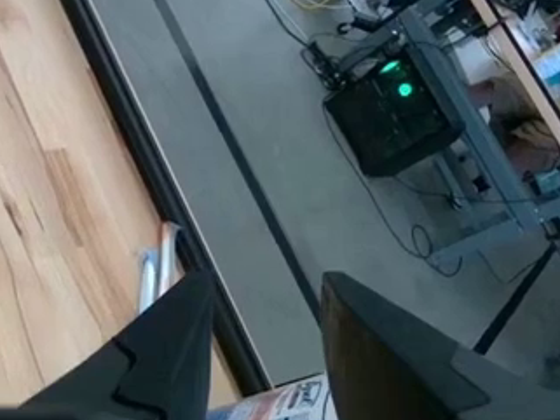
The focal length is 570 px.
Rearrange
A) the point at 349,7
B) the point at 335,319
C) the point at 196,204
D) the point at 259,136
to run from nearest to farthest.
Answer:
the point at 335,319 → the point at 196,204 → the point at 259,136 → the point at 349,7

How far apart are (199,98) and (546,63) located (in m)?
1.716

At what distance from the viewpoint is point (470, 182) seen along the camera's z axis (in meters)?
3.521

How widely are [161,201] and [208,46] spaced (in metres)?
2.101

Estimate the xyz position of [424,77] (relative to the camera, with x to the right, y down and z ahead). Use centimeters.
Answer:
(70.7, -66.0, 289.8)

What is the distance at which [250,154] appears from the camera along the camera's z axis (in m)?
2.370

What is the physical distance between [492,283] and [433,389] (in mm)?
3932

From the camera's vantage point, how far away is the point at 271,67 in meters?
2.858

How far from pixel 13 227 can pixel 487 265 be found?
375.1cm

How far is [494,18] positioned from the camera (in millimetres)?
2810

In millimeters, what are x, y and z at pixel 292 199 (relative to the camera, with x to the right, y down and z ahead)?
(44, -46, 2458)

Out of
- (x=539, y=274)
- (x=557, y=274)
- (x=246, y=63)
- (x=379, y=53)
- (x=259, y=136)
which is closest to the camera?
(x=259, y=136)

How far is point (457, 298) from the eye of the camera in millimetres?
3268

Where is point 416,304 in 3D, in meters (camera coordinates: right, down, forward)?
(0.653, 0.459, 2.875)

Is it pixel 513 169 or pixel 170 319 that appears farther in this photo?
pixel 513 169

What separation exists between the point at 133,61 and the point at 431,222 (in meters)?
2.090

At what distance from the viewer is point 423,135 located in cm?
293.3

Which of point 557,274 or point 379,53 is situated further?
point 557,274

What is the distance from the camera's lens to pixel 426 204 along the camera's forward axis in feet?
11.501

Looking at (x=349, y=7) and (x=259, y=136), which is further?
(x=349, y=7)

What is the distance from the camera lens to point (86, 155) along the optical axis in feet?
1.635

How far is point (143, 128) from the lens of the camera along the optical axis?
0.548m

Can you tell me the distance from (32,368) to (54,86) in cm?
26.2
